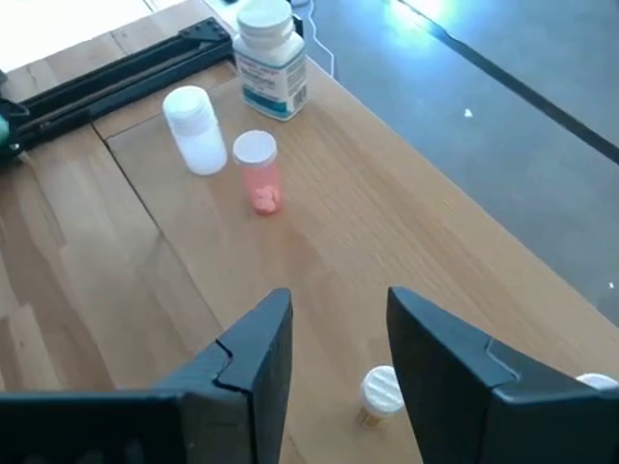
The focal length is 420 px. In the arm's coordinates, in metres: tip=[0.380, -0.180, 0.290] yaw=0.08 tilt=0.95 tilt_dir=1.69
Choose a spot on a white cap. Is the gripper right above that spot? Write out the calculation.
White cap: pixel (382, 400)
Going straight down, the gripper lands at: (342, 413)
Offset right in the picture ≈ 0.015 m
Offset up in the picture ≈ -0.008 m (as if seen from straight overhead; perspective puts the point's pixel above the landing spot)
Picture right, in the arm's axes = (cos(yaw), sin(yaw)) = (cos(0.08), sin(0.08)) = (0.997, 0.080)
Picture up, in the arm's axes = (-sin(yaw), cos(yaw)) = (-0.080, 0.997)
Move = offset right · picture right + offset up · picture up = 0.015 · (0.997, 0.080) + (-0.008) · (-0.080, 0.997) = (0.016, -0.007) m
New position = tip + move = (0.380, -0.180) + (0.016, -0.007) = (0.396, -0.187) m
Distance to move = √(0.016² + (-0.007)²) = 0.017 m
Lined up (within 0.02 m)? 0.017 < 0.02, so yes
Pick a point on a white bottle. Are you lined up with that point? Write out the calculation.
White bottle: pixel (270, 52)
Going straight down, the gripper lands at: (342, 413)
Offset right in the picture ≈ -0.043 m
Offset up in the picture ≈ 0.231 m
Picture right, in the arm's axes = (cos(yaw), sin(yaw)) = (cos(0.08), sin(0.08)) = (0.997, 0.080)
Picture up, in the arm's axes = (-sin(yaw), cos(yaw)) = (-0.080, 0.997)
Move = offset right · picture right + offset up · picture up = -0.043 · (0.997, 0.080) + 0.231 · (-0.080, 0.997) = (-0.061, 0.227) m
New position = tip + move = (0.380, -0.180) + (-0.061, 0.227) = (0.319, 0.047) m
Distance to move = √((-0.061)² + 0.227²) = 0.235 m
Lined up (within 0.02 m)? 0.235 ≥ 0.02, so no
